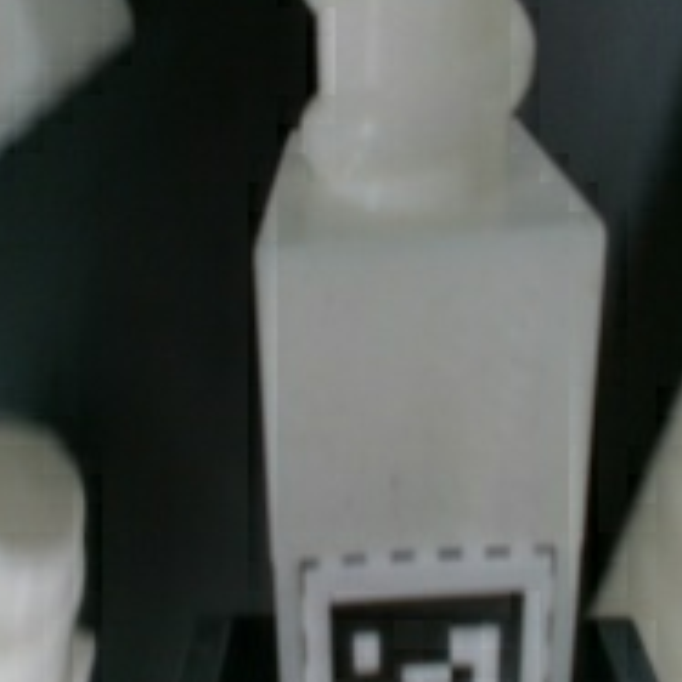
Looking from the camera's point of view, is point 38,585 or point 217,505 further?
point 217,505

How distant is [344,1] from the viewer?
62 millimetres

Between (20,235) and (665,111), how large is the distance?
0.118 meters

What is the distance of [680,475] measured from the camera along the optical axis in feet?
0.352

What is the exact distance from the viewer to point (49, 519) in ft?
0.341

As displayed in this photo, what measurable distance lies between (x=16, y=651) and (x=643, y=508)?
11.7 cm

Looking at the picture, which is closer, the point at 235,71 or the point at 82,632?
the point at 235,71

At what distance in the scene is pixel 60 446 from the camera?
0.119m

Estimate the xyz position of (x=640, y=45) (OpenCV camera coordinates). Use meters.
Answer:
(0.052, -0.029, 0.099)

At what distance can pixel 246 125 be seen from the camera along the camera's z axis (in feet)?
0.342

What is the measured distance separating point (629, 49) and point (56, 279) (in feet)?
0.350

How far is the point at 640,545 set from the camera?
0.113 metres

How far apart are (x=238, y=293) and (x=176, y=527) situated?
3.3cm

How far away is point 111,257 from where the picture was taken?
0.110 metres

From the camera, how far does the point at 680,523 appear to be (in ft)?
0.344

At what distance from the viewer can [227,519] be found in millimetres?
122

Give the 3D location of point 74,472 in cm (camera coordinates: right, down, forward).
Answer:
(-5.0, 1.4, 11.1)

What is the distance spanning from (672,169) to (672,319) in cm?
1.7

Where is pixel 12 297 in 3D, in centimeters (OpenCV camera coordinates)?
(-6.2, -0.5, 11.2)

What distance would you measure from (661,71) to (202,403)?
3.62 inches
